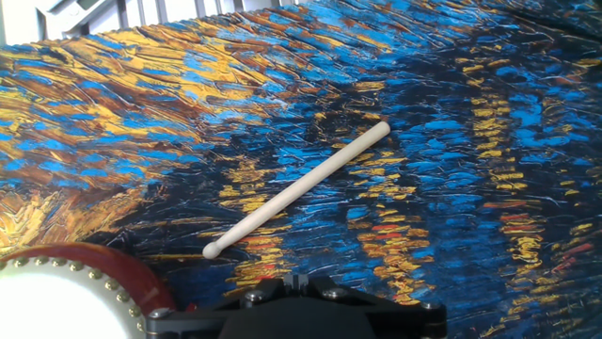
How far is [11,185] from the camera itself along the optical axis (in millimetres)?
403

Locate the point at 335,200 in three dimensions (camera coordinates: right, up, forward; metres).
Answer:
(0.032, -0.036, 0.432)

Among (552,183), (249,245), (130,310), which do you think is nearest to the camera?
(130,310)

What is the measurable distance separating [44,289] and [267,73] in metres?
0.274

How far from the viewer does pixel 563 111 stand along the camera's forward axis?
1.546 feet

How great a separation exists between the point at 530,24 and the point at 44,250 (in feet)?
1.711

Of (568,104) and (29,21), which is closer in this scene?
(29,21)

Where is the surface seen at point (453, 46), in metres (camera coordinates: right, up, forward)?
(0.164, 0.130, 0.468)

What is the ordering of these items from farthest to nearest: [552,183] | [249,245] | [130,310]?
[552,183] > [249,245] > [130,310]

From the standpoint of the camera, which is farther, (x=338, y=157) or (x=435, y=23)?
(x=435, y=23)

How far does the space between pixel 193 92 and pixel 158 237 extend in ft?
0.484

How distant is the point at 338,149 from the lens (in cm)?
44.0

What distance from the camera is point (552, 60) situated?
478 mm

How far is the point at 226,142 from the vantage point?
42.9 centimetres

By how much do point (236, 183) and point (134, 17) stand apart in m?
0.200

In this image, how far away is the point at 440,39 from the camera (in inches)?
18.41

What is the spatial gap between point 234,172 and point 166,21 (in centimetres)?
17.3

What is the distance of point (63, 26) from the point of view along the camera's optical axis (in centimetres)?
42.0

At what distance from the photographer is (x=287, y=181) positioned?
0.429 metres

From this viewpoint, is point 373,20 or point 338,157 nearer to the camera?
point 338,157

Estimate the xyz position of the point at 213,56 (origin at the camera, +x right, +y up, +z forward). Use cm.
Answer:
(-9.3, 11.2, 44.0)

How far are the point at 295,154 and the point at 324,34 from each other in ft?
0.442

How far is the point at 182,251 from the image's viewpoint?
41.0 centimetres
